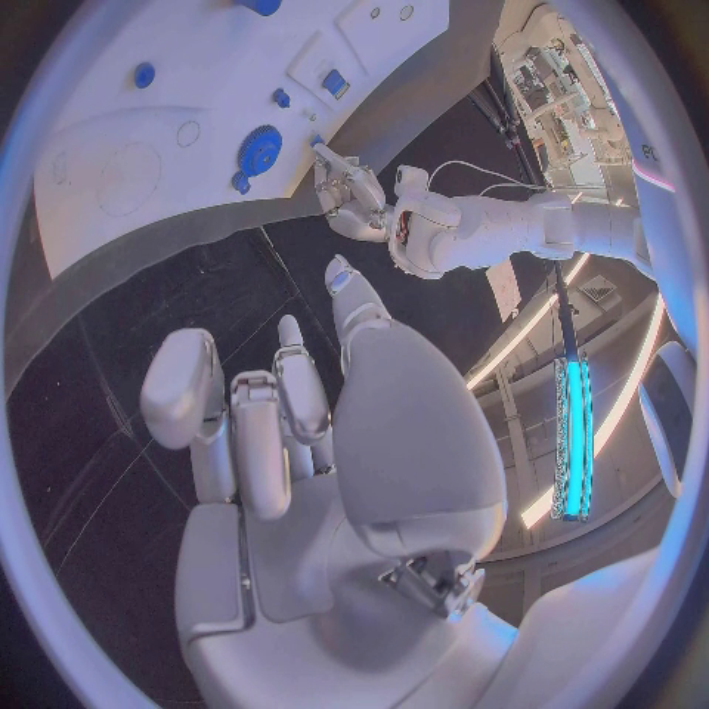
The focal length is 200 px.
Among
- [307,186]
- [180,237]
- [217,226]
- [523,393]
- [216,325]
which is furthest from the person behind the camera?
[523,393]

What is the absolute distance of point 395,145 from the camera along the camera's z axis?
0.48m

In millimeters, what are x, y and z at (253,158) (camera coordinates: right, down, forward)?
(-117, -193, 184)

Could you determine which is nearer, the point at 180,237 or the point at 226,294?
the point at 180,237

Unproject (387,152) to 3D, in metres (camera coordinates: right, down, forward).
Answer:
(0.124, -0.508, 0.501)

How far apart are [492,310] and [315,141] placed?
48.56 inches

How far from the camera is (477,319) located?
1050 mm

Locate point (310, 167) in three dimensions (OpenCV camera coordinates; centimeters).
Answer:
(-7.3, -29.3, 32.3)

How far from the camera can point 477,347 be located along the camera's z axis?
3.599 feet

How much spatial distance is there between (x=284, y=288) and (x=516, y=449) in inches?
103.92

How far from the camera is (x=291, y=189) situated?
0.35 meters

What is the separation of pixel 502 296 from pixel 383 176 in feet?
3.04

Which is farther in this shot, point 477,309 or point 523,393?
point 523,393

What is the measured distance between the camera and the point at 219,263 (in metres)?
0.75

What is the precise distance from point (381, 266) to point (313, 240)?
0.36 metres

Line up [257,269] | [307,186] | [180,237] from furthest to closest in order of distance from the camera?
[257,269], [307,186], [180,237]

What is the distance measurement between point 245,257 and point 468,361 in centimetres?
134.6

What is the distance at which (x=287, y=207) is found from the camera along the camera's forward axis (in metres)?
0.40

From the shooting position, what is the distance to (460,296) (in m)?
1.01

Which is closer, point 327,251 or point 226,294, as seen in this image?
point 226,294

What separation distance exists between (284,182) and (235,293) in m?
0.60

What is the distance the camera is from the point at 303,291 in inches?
39.52

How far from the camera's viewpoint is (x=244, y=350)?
736 millimetres
